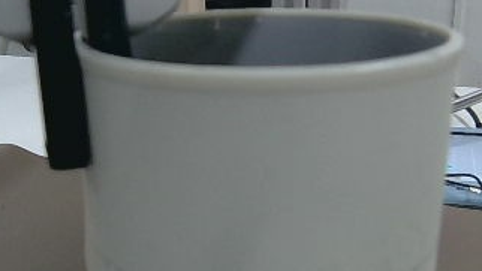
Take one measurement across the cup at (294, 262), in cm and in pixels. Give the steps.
Physical size ≈ 8.7 cm
Edges: (87, 262), (434, 262)
Apparent size = 434 − 87 = 347 px
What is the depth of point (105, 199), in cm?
16.5
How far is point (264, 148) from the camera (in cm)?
14.2
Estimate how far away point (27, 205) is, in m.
0.68
